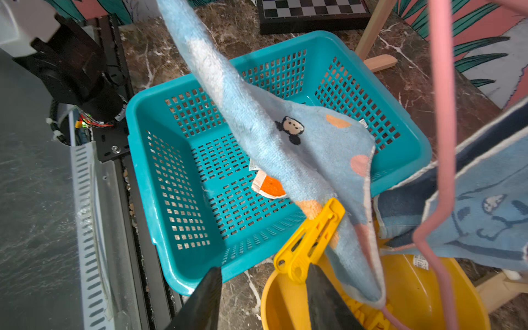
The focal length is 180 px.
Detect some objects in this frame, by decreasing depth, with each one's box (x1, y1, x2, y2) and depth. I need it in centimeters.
- chessboard: [257, 0, 370, 34]; 44.5 cm
- wooden stand: [355, 0, 397, 72]; 41.9 cm
- teal plastic basket: [127, 31, 431, 295]; 29.0 cm
- yellow plastic bowl: [261, 255, 490, 330]; 26.2 cm

